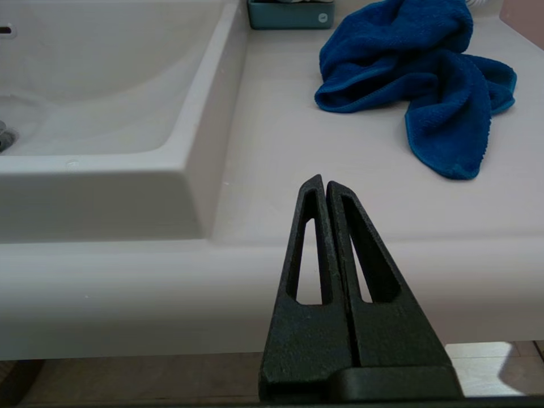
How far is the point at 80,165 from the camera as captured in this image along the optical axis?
0.199 metres

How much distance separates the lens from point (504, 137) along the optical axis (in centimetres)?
30.1

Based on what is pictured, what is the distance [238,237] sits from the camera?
0.774 feet

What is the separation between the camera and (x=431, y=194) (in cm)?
25.5

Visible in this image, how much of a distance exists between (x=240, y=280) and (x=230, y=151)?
5.17 inches

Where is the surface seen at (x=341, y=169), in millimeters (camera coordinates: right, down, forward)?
(54, -27, 281)

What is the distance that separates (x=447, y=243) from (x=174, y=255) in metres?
0.166

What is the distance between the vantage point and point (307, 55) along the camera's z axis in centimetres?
44.2

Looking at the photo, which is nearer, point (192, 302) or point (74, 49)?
point (192, 302)

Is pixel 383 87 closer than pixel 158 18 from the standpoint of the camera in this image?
Yes

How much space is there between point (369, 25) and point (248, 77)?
0.459 feet

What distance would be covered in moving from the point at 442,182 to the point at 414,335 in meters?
0.219

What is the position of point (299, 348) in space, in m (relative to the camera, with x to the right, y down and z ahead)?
(0.006, 0.029, 0.073)

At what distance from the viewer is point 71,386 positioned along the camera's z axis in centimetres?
92.0

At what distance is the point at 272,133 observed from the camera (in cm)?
32.3

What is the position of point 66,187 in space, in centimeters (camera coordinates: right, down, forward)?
(-11.1, -0.9, 20.5)

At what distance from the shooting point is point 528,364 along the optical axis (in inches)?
34.87

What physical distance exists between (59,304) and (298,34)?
431mm

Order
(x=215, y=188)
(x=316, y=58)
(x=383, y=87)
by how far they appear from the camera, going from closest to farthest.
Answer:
1. (x=215, y=188)
2. (x=383, y=87)
3. (x=316, y=58)

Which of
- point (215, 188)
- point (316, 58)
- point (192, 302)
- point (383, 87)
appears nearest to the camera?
point (192, 302)

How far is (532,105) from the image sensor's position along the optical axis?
336mm

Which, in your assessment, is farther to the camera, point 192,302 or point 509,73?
point 509,73

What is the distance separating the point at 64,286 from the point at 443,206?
0.242m
